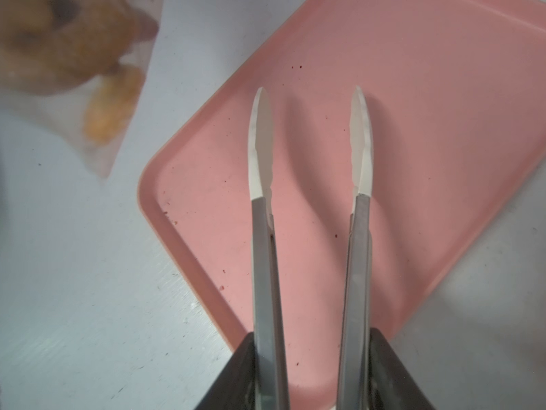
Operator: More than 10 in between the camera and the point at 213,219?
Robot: Nope.
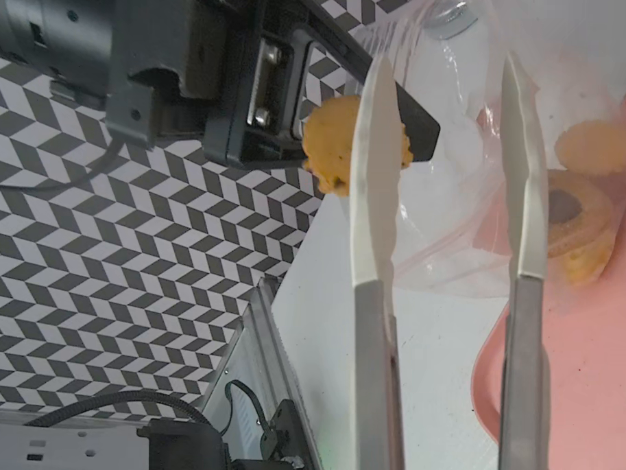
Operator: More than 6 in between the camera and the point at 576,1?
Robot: Yep.
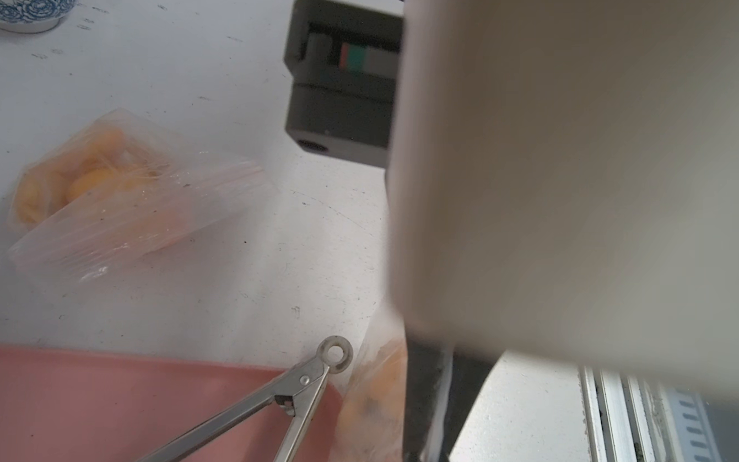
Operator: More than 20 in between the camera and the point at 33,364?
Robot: Nope.
